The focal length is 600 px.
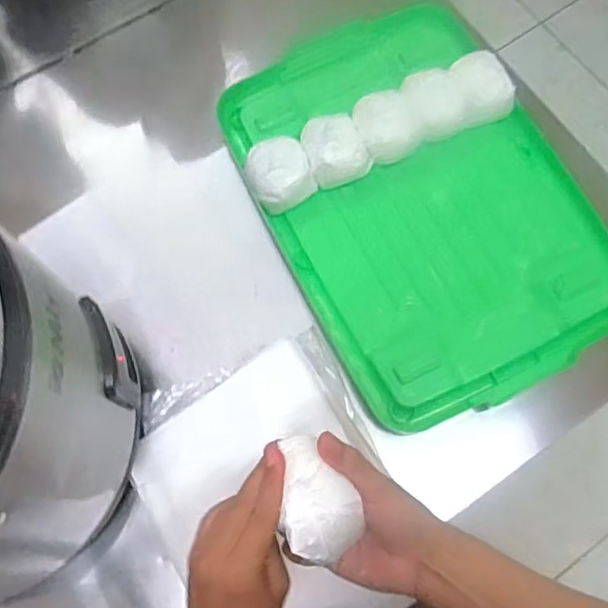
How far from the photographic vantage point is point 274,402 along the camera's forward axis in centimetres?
71.7

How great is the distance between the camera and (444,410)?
70.8 cm

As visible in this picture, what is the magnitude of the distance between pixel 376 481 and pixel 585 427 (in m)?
1.18

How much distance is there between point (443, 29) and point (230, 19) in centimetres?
34.9

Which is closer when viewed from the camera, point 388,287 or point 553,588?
point 553,588

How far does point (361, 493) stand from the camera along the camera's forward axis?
0.43 metres

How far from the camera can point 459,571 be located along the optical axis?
42.6 centimetres

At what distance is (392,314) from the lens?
28.78 inches

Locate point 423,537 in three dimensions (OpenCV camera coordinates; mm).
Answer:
(90, 174, 433)

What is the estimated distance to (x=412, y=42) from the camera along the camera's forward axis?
87.3cm

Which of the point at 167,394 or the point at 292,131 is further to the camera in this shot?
the point at 292,131

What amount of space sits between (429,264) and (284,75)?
1.102ft

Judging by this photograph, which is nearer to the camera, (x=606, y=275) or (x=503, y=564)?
(x=503, y=564)

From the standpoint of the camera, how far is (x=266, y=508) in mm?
423

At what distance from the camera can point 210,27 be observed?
3.305 ft

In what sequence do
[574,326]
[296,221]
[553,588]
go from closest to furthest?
[553,588], [574,326], [296,221]

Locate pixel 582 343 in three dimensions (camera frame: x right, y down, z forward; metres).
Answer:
(0.341, 0.049, 0.720)

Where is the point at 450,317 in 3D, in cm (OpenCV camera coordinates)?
(17.9, 1.7, 72.3)

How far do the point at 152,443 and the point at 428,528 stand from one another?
38.0 cm

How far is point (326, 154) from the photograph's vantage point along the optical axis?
75.4 cm

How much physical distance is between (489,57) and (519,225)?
0.23 meters

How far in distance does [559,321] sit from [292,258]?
338 mm

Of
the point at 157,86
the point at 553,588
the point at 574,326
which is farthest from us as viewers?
the point at 157,86
